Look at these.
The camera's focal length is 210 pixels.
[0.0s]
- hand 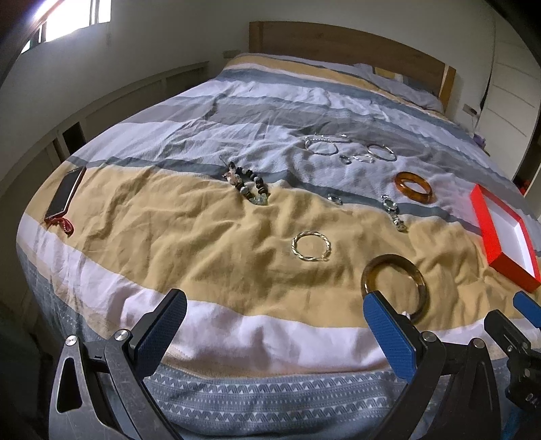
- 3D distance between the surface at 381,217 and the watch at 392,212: 3.1 centimetres
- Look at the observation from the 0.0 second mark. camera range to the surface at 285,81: 84.5 centimetres
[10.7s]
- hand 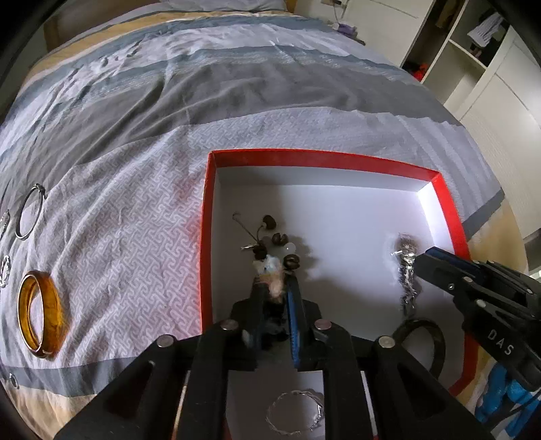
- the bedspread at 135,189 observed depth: 13.8 centimetres
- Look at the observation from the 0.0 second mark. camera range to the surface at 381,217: 24.6 centimetres
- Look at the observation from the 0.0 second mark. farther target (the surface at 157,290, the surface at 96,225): The surface at 96,225
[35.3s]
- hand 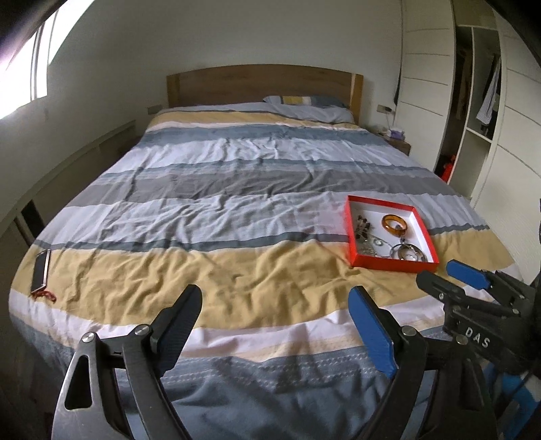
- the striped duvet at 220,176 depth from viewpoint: 64.5 centimetres
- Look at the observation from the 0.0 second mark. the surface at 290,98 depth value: 59.5 centimetres
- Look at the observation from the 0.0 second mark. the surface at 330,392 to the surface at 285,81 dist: 112.7 centimetres
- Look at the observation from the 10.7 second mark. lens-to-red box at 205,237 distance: 10.1 centimetres
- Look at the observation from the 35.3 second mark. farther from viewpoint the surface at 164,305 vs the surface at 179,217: The surface at 179,217
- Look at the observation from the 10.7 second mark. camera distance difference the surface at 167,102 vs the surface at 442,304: 4.1 centimetres
